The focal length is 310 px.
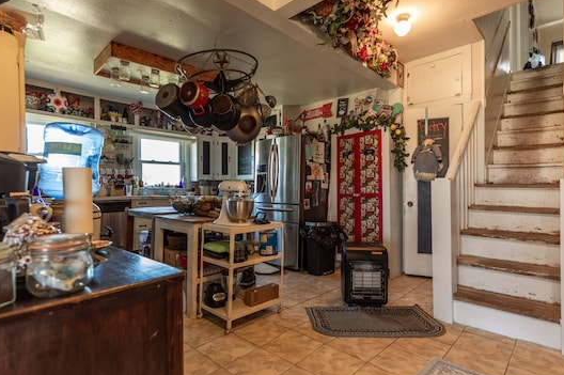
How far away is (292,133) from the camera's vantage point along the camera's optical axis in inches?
178

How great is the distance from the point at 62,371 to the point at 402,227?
4012 millimetres

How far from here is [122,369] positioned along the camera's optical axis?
0.86 meters

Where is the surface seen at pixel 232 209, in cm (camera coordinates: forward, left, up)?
(255, 41, -19)

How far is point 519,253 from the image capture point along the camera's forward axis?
2647mm

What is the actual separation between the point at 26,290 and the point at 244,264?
70.6 inches

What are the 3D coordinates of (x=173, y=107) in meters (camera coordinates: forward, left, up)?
(2.64, 0.94, 0.70)

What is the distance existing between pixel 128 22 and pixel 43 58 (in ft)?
5.60

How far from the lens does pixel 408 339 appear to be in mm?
2310

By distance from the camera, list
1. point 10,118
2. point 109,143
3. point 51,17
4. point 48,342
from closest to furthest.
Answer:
1. point 48,342
2. point 10,118
3. point 51,17
4. point 109,143

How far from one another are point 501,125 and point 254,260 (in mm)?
3677

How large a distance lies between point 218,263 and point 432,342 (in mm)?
1727

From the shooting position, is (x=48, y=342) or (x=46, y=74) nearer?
(x=48, y=342)

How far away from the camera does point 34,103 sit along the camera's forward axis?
4262 mm

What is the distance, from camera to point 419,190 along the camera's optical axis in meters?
3.90

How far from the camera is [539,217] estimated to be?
2716mm

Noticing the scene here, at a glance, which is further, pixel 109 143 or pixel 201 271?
pixel 109 143

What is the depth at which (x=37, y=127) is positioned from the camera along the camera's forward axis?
448cm

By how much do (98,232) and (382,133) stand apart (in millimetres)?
3476

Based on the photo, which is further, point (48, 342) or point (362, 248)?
point (362, 248)

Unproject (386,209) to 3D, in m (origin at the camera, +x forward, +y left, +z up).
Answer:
(3.94, -1.34, -0.29)

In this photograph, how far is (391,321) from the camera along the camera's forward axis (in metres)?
2.61

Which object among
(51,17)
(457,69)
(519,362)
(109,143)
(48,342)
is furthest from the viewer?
(109,143)
